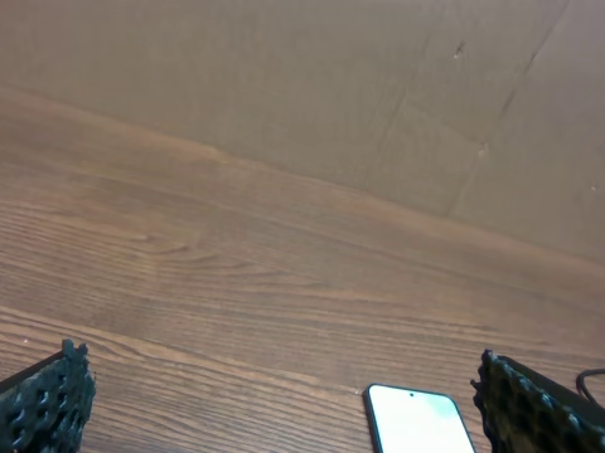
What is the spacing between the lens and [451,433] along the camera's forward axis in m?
0.297

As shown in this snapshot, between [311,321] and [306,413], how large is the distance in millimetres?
91

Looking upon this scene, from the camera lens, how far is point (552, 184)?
2.111 feet

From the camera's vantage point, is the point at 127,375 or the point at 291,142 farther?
the point at 291,142

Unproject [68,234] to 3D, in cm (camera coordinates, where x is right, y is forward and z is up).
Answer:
(-20.7, 35.4, -0.7)

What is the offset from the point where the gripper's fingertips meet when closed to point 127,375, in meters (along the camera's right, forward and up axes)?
(-0.110, 0.167, -0.064)

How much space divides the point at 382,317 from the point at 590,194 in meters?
0.473

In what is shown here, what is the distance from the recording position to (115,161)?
0.484 m

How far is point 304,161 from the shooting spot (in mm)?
623

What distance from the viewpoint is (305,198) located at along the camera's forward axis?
563 millimetres

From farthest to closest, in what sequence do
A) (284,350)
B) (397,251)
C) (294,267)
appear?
(397,251) → (294,267) → (284,350)

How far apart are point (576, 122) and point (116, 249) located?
631mm

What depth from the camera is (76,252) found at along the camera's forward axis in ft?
1.108

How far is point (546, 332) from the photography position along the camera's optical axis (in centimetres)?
47.0

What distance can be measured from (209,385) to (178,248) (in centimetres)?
15.1

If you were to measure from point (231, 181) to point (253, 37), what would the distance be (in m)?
0.195

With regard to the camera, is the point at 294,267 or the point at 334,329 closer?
the point at 334,329

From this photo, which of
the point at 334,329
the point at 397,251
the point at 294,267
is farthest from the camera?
the point at 397,251

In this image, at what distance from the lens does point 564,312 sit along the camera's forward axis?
519 millimetres

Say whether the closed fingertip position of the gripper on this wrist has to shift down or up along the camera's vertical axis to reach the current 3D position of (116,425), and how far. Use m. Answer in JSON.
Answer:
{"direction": "down", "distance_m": 0.083}

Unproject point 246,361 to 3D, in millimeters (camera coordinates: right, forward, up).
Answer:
(-42, 302, -101)

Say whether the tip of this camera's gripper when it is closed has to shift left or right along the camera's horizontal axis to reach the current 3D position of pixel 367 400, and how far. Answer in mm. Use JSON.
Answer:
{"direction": "right", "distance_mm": 52}

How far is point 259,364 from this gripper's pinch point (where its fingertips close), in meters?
0.223

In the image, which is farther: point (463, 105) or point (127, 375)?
point (463, 105)

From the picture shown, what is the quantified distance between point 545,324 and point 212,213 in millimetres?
407

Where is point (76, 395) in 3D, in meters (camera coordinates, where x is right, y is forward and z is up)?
(-0.049, 0.087, -0.037)

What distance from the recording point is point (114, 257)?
0.349 metres
